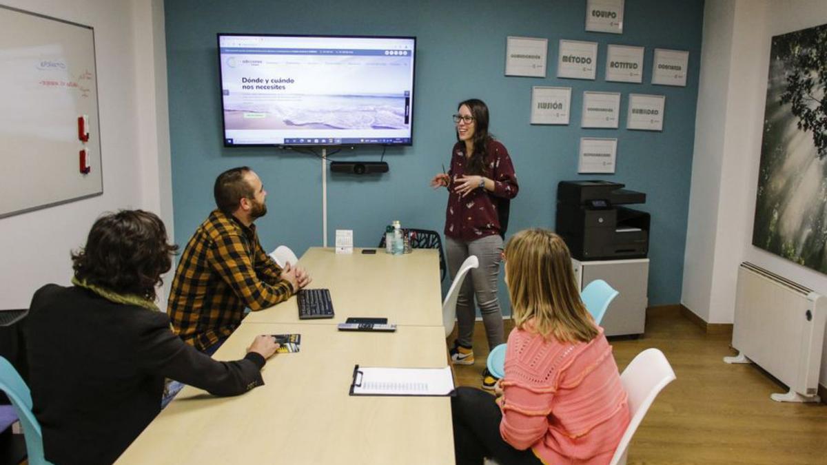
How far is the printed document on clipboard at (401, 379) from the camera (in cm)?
194.2
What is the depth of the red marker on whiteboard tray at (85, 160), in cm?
350.0
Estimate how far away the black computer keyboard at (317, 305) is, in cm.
267.8
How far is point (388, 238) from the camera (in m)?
3.88
